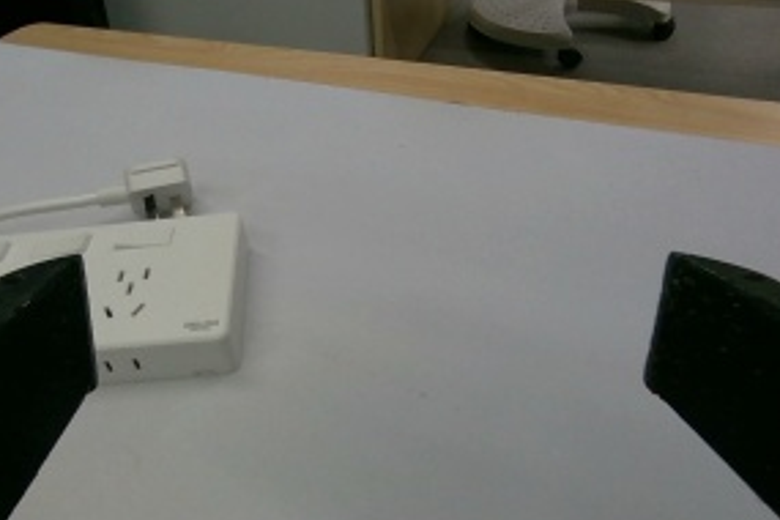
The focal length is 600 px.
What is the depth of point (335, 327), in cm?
27.8
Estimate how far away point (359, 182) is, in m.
0.365
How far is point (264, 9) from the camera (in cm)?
159.5
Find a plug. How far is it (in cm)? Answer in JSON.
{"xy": [157, 184], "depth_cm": 33.2}
